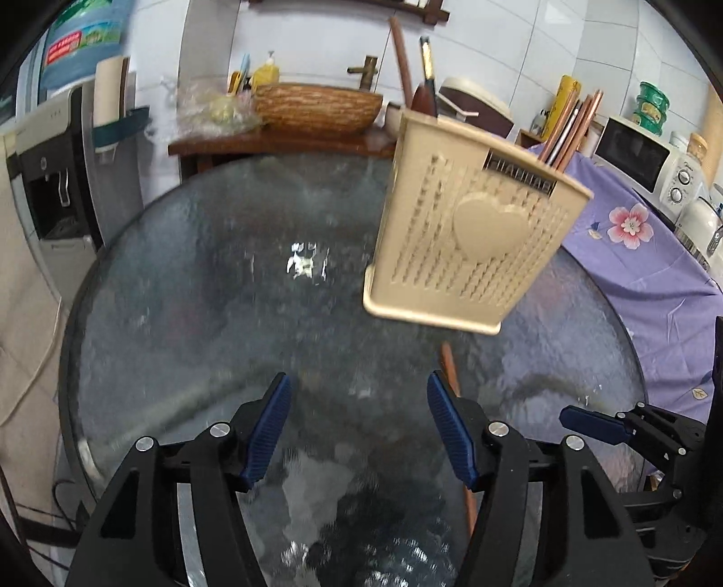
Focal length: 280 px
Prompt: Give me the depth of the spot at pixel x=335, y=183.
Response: The camera's distance to the spot at pixel x=335, y=183 comes out to 423 mm.

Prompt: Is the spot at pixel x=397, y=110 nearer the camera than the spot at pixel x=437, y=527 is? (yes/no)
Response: No.

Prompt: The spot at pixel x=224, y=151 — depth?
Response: From where the picture was taken, the spot at pixel x=224, y=151 is about 575 mm away.

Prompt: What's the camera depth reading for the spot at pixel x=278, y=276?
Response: From the viewpoint of this photo, the spot at pixel x=278, y=276 is 245 mm away.

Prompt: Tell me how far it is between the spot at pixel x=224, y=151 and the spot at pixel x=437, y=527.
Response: In the real scene, the spot at pixel x=224, y=151 and the spot at pixel x=437, y=527 are separated by 803 mm, point to point.

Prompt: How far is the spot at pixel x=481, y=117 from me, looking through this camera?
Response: Relative to the camera, the spot at pixel x=481, y=117 sits at a depth of 730 mm.

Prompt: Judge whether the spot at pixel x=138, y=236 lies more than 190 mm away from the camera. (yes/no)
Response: Yes.

